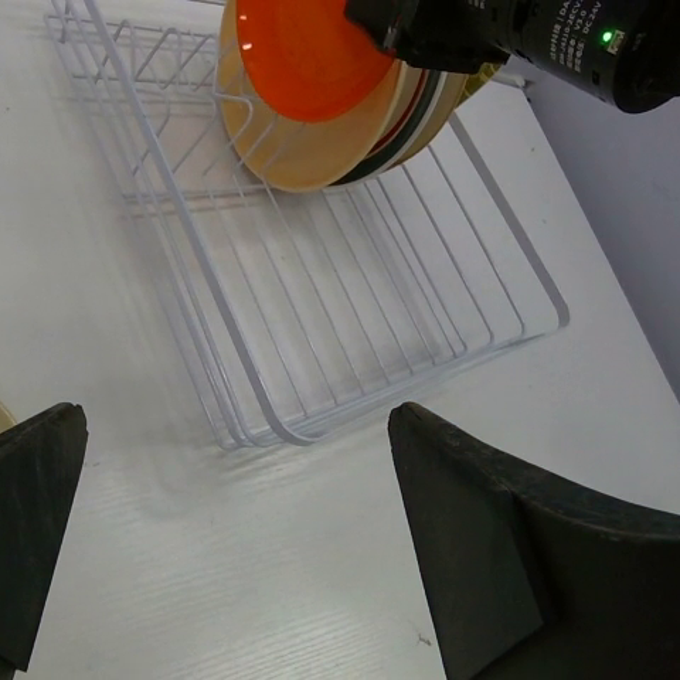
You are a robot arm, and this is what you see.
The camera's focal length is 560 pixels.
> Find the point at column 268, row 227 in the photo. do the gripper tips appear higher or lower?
lower
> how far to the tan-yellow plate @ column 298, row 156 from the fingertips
0.330 meters
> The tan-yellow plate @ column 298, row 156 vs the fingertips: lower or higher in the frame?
higher
